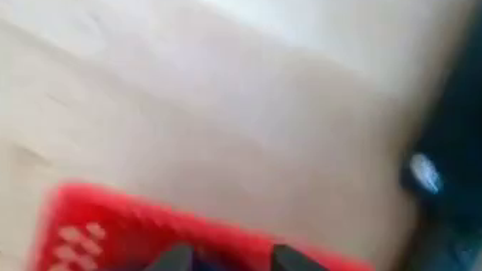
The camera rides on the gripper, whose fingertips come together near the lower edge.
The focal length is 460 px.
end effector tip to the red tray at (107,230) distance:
65 millimetres
